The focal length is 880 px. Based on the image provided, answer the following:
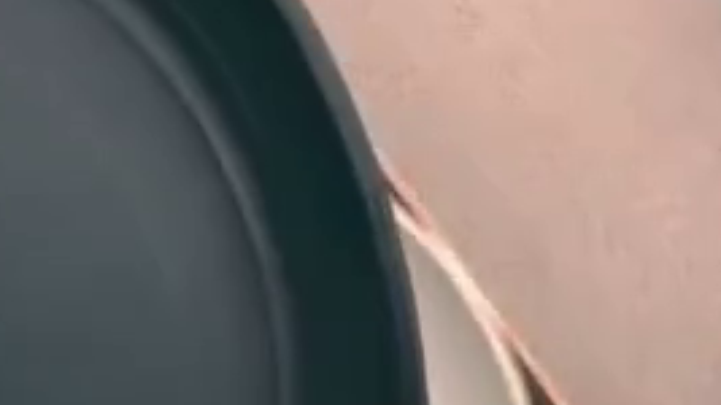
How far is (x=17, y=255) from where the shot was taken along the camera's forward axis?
124 millimetres

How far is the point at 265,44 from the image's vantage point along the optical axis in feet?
0.376

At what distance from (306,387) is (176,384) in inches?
0.75

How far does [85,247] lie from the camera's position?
12.3 cm

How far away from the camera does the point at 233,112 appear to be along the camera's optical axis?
0.393 ft

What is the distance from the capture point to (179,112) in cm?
12.2

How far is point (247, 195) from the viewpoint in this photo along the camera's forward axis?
12.2 centimetres

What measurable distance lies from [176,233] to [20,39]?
35 mm

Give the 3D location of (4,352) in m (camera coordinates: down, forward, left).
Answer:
(0.022, 0.125, 0.053)

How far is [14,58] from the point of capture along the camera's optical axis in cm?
12.3

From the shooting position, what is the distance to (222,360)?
0.404ft

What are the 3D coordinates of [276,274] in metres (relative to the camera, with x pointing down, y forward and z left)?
(0.010, 0.122, 0.012)

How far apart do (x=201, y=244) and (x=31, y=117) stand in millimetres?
30

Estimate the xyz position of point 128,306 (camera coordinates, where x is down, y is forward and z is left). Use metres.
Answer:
(0.015, 0.123, 0.033)

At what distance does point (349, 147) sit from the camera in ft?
0.358
